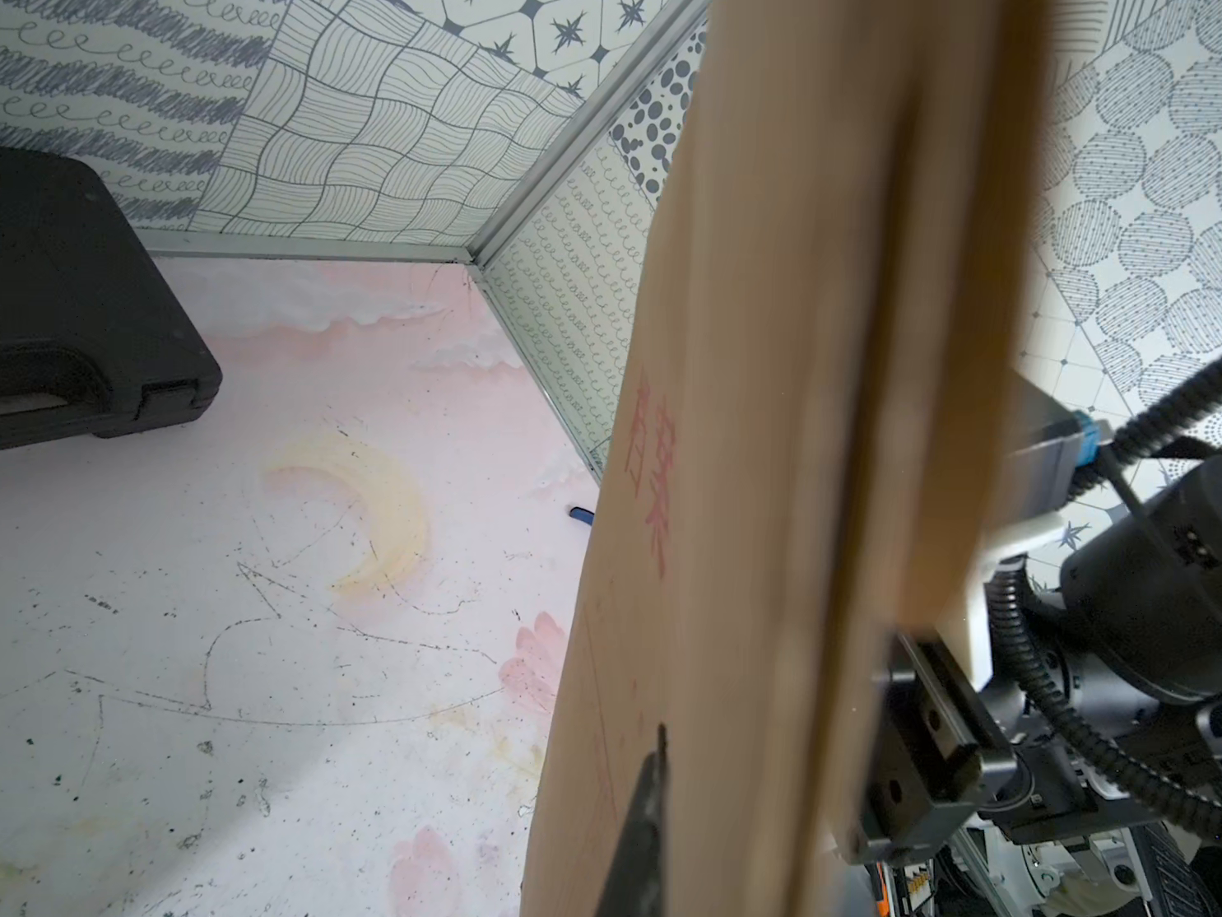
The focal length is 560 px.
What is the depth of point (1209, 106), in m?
0.52
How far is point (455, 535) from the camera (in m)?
0.59
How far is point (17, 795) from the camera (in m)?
0.30
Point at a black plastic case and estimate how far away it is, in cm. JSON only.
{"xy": [24, 307], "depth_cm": 34.5}
